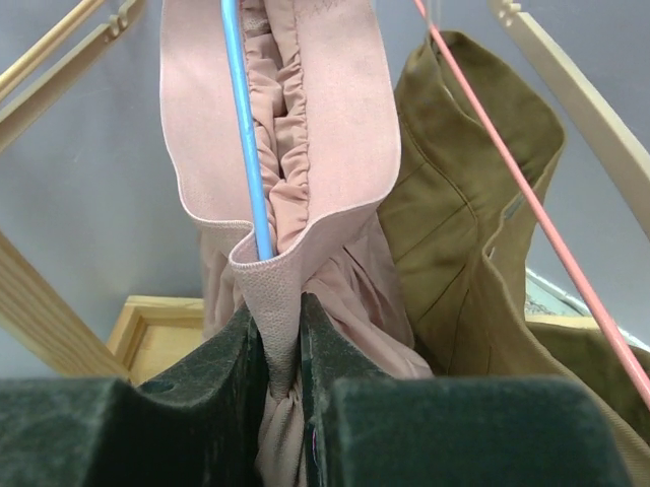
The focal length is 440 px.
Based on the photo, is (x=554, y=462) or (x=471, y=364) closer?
(x=554, y=462)

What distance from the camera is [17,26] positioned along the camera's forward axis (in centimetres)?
32.3

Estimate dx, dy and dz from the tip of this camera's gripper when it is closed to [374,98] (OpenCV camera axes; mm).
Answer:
(33, -79, 33)

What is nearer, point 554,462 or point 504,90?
point 554,462

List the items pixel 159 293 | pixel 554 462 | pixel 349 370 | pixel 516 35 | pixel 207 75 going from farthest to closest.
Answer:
pixel 159 293, pixel 516 35, pixel 207 75, pixel 349 370, pixel 554 462

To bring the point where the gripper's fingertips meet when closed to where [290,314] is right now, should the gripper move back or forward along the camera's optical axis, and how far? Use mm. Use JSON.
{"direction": "back", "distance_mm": 33}

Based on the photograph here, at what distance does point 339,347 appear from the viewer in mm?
95

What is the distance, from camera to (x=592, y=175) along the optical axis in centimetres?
46.6

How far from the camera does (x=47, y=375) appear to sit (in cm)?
52.7

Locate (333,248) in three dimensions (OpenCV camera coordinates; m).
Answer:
(0.003, 0.002, 0.150)

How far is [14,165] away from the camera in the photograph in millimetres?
374

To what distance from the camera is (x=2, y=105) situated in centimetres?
23.4

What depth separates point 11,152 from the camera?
14.43 inches

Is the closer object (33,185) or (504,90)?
(504,90)

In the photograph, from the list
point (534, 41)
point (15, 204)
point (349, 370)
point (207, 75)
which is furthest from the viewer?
point (15, 204)

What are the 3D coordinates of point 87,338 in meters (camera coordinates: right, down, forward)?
(-0.234, 0.094, 0.419)

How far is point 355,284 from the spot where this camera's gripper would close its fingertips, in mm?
32

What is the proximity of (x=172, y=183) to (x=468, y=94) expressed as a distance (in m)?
0.36

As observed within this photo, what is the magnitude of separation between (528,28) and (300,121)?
165 millimetres

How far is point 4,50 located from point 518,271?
402 millimetres

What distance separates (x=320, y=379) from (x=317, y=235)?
2.27 inches

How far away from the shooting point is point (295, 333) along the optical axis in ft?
0.39

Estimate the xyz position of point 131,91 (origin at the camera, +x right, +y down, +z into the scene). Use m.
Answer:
(-0.184, -0.144, 0.408)

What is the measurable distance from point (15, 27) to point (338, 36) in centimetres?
28.1

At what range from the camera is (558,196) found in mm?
512

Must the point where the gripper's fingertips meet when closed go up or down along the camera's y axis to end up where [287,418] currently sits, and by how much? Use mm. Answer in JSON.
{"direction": "down", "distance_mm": 25}

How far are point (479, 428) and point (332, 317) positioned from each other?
11.3cm
